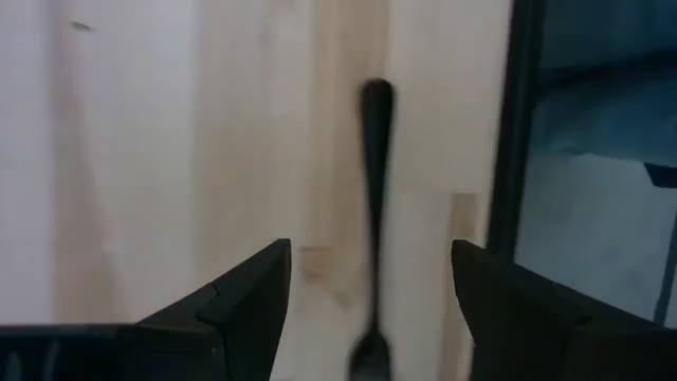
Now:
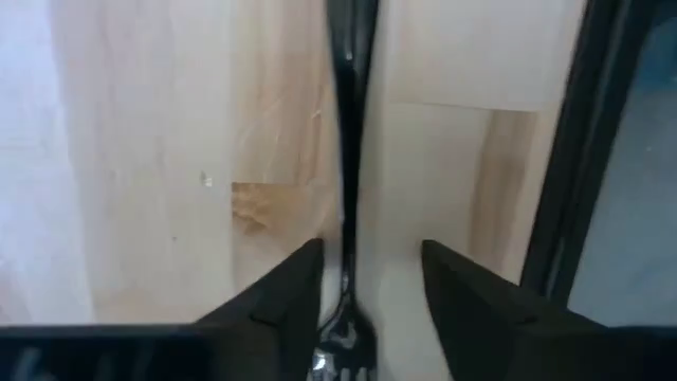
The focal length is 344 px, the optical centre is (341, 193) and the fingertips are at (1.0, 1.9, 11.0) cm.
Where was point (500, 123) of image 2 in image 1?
[459, 204]
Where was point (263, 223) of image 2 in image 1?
[319, 273]
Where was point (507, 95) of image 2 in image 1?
[462, 181]
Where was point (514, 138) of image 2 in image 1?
[467, 212]
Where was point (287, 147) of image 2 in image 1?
[337, 222]
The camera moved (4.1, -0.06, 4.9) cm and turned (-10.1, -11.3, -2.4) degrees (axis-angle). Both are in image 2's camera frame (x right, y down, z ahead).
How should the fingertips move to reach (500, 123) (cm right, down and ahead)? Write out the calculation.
Same point in image 1: (459, 204)
Lens distortion: small
With the camera's turn undone = (459, 204) rotated by (10.1, 11.3, 2.4) degrees = (544, 148)
Parallax in x = 544 - 500 = 44 px
Pixels from centre = 544 - 341 = 203 px
Depth = (focal length * move right - pixels from centre * move ahead) / parallax = (344 * 4.1 - 203 * 4.9) / 44 = (1410.4 - 994.7) / 44 = 415.7 / 44 = 9.4 cm
Right of the camera = (x - centre x) * depth / focal length = (500 - 341) * 9.4 / 344 = 4.3 cm
Down from the camera = (y - centre y) * depth / focal length = (123 - 193) * 9.4 / 344 = -1.9 cm
Offset = (right, down, depth) - fingertips = (4.3, -1.9, 9.4) - (1.0, 1.9, 11.0) = (3.3, -3.8, -1.6) cm
Is that point where the fingertips would close? no
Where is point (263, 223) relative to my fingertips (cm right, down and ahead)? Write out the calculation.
Same point in image 1: (319, 273)
Lens distortion: small
With the camera's turn undone = (319, 273) rotated by (10.1, 11.3, 2.4) degrees = (385, 212)
Parallax in x = 385 - 263 = 122 px
Pixels from centre = 385 - 341 = 44 px
Depth = (focal length * move right - pixels from centre * move ahead) / parallax = (344 * 4.1 - 44 * 4.9) / 122 = (1410.4 - 215.6) / 122 = 1194.8 / 122 = 9.8 cm
Right of the camera = (x - centre x) * depth / focal length = (263 - 341) * 9.8 / 344 = -2.2 cm
Down from the camera = (y - centre y) * depth / focal length = (223 - 193) * 9.8 / 344 = 0.9 cm
Offset = (right, down, depth) - fingertips = (-2.2, 0.9, 9.8) - (1.0, 1.9, 11.0) = (-3.2, -1.0, -1.2) cm
Is that point where the fingertips would close? maybe
